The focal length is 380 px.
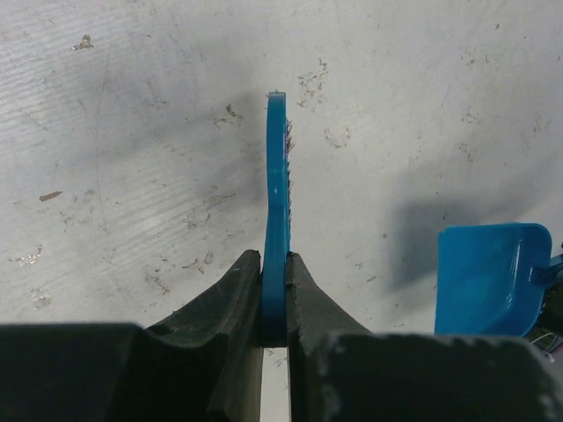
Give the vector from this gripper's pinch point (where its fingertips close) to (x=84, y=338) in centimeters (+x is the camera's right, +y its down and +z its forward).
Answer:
(-1.4, -0.8, -11.6)

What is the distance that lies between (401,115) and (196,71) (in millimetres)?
180

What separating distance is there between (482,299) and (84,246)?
33.2 centimetres

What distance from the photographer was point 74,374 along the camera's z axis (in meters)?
0.03

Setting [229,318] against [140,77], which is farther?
[140,77]

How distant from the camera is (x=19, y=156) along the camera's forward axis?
0.22 metres

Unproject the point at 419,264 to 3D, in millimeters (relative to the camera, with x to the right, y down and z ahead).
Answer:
(144, 56, 395)

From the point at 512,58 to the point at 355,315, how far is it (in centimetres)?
29.7

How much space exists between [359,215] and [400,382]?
319 millimetres

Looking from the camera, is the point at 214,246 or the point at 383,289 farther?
the point at 383,289

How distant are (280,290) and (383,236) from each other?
0.890ft

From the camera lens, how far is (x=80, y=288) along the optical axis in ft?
0.84

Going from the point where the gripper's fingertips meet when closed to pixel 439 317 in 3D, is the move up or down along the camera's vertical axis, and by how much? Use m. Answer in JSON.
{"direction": "down", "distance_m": 0.075}

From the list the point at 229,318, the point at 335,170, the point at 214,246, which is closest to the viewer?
the point at 229,318

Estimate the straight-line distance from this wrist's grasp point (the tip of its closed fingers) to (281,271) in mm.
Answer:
31

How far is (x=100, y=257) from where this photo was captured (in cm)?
25.7

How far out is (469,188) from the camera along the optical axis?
0.40 m

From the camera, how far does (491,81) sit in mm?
366

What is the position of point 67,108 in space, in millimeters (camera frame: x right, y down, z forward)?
(-126, -60, 225)

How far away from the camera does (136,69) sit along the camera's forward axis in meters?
0.23

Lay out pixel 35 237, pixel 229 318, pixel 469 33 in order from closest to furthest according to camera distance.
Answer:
pixel 229 318, pixel 35 237, pixel 469 33

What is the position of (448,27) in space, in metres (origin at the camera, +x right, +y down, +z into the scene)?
(0.144, -0.158, 0.326)

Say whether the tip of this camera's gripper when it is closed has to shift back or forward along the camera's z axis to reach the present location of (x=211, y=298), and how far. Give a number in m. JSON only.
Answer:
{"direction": "back", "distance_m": 0.056}

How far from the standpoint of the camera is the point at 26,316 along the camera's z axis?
247 mm

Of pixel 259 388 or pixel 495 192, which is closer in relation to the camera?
pixel 259 388

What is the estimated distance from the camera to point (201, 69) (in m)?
0.25

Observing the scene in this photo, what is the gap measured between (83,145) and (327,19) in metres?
0.19
